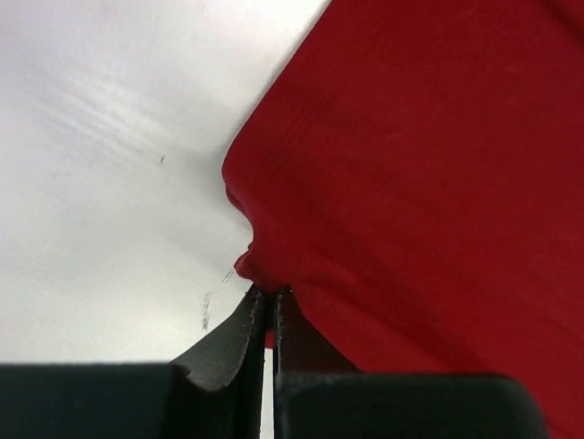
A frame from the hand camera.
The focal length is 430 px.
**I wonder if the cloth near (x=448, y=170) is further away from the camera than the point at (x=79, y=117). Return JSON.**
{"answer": true}

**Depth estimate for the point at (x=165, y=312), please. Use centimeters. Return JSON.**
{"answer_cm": 21.6}

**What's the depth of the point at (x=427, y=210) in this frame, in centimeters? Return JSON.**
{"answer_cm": 21.3}

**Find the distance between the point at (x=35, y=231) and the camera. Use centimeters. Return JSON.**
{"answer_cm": 19.3}

